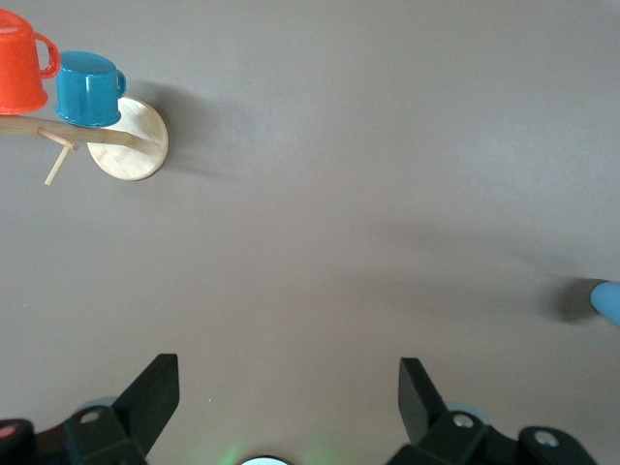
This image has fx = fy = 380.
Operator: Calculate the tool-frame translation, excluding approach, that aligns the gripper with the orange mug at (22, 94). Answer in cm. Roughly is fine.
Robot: Move the gripper 26 cm left and 18 cm up.
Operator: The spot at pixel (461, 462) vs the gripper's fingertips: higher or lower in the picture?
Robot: In the picture, the spot at pixel (461, 462) appears lower than the gripper's fingertips.
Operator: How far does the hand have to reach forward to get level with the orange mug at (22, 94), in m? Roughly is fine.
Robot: 0.20 m ahead.
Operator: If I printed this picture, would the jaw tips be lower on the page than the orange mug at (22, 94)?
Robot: Yes.
